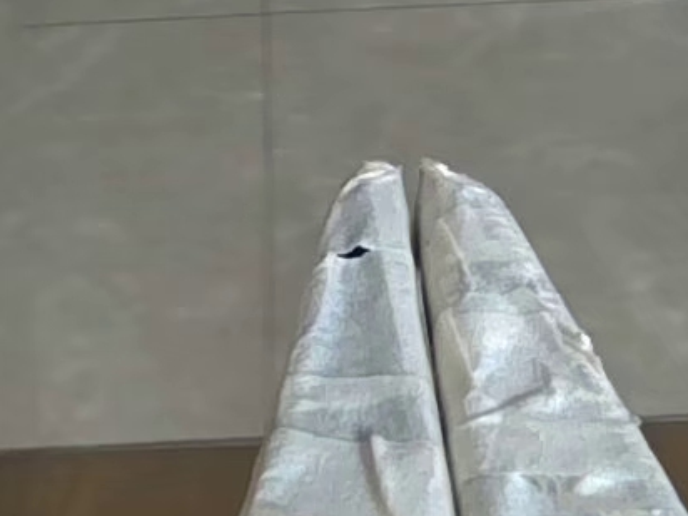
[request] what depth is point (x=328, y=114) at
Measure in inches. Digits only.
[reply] 47.2
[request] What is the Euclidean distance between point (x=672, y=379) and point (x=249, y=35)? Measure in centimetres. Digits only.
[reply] 64.6
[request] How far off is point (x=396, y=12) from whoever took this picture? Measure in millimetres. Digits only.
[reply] 1330
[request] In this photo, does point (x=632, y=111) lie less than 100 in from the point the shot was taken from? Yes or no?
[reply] yes
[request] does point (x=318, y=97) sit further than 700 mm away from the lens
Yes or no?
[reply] yes
